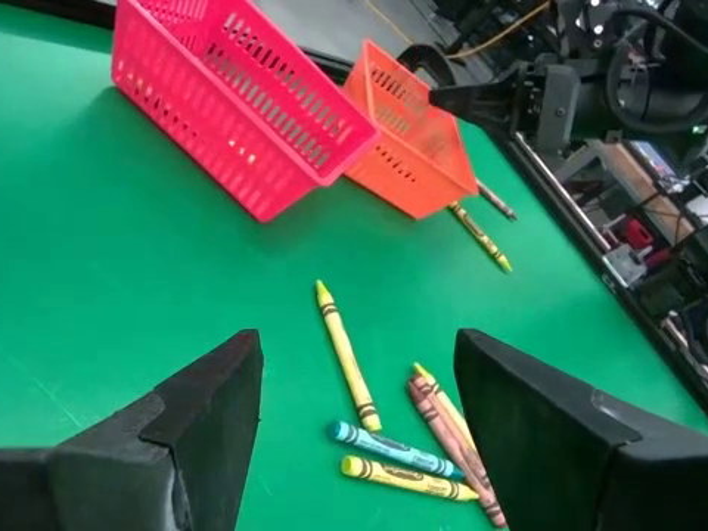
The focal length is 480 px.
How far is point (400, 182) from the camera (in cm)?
36.7
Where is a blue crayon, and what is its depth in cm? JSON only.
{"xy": [435, 465], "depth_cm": 24.8}
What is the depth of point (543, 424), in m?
0.071
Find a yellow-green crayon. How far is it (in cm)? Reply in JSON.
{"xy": [366, 412], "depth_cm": 24.1}
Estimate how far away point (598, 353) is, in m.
0.485
